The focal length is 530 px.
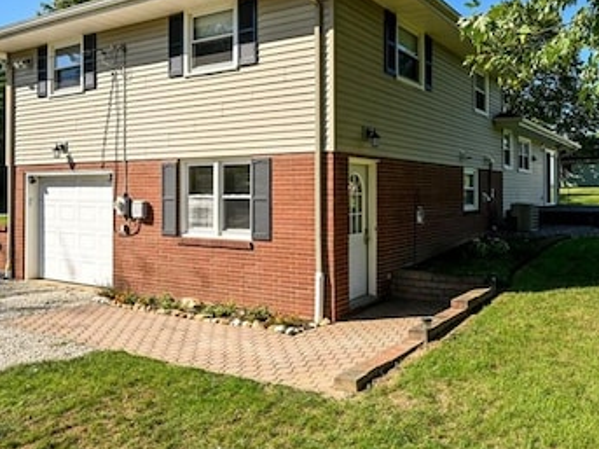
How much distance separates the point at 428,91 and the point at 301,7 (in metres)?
3.64

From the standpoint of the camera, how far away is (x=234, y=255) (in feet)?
28.9

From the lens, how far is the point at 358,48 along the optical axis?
806 cm

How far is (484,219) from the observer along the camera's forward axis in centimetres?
1362

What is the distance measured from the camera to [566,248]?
1176 centimetres

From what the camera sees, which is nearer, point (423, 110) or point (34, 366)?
point (34, 366)

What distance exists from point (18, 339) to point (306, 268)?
3.91 metres

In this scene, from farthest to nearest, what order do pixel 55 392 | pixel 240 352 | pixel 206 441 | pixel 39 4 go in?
pixel 39 4
pixel 240 352
pixel 55 392
pixel 206 441

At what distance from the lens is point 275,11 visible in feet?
26.5

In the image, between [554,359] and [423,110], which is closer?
[554,359]

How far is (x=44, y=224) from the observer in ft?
40.5

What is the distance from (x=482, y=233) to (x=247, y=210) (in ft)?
23.7

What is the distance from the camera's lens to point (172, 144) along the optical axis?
9.45 m

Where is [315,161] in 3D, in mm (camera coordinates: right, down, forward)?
(255, -936, 7726)

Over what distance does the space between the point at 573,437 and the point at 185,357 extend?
4.37 meters

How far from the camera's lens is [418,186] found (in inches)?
396

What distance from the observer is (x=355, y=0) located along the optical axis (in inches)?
313

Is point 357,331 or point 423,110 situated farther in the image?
point 423,110

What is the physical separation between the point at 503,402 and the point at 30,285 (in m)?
10.3

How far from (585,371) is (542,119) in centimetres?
4095

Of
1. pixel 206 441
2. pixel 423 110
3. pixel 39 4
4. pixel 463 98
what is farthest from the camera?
pixel 39 4

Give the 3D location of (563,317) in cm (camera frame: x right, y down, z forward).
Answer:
(363, 127, 699)

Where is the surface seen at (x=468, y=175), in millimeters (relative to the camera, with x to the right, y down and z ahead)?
(4228, -1222, 12668)
